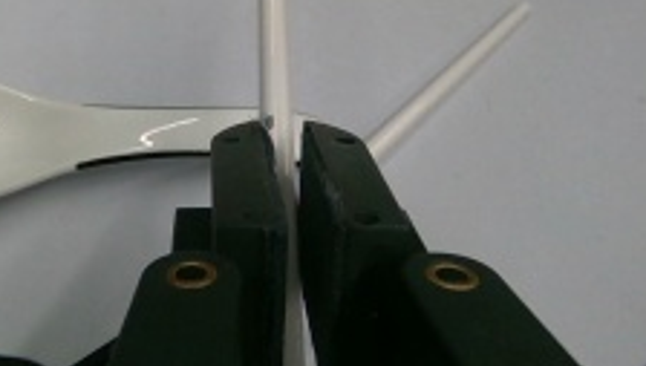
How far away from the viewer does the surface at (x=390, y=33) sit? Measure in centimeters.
20.7 cm
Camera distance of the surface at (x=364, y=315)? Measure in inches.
3.1 in
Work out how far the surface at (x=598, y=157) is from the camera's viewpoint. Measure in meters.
0.201 m
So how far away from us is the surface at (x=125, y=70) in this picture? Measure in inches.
7.1 in
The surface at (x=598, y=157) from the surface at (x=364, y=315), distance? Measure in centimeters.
14.6 cm
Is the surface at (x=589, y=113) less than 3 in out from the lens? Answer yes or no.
No
